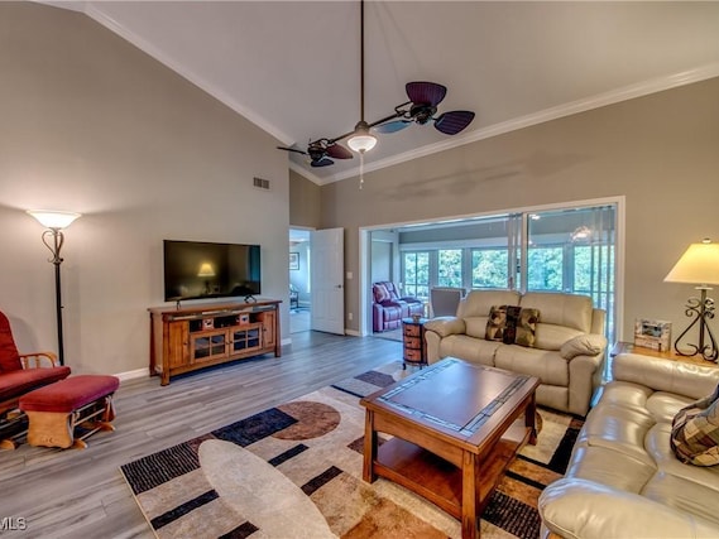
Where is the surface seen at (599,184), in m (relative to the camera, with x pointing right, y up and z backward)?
(2.69, 0.96, -3.79)

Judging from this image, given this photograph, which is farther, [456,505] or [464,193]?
[464,193]

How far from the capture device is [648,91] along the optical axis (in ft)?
11.4

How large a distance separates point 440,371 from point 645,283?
264cm

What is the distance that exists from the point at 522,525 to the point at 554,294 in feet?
8.36

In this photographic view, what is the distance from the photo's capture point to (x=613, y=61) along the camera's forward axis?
3210 mm

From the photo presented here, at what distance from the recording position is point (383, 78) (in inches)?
149

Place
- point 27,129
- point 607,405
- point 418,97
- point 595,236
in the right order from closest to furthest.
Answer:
point 607,405
point 418,97
point 27,129
point 595,236

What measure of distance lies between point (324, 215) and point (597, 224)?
452 centimetres

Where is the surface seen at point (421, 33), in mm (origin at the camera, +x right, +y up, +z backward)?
(583, 2275, -3143)

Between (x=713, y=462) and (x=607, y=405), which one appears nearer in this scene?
(x=713, y=462)

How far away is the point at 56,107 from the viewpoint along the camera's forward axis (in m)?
3.27

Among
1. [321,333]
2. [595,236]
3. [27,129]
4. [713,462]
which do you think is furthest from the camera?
[321,333]

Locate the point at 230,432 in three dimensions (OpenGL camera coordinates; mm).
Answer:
(-1069, -1341, -2599)

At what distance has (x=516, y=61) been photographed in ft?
10.9

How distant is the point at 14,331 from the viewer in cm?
306

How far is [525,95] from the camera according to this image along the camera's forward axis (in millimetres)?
3778

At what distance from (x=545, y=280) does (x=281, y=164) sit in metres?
4.34

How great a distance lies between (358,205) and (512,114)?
287 centimetres

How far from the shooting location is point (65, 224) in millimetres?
2975

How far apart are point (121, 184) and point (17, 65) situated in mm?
1360

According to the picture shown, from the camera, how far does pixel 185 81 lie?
4214 millimetres

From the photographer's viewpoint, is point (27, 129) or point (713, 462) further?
point (27, 129)
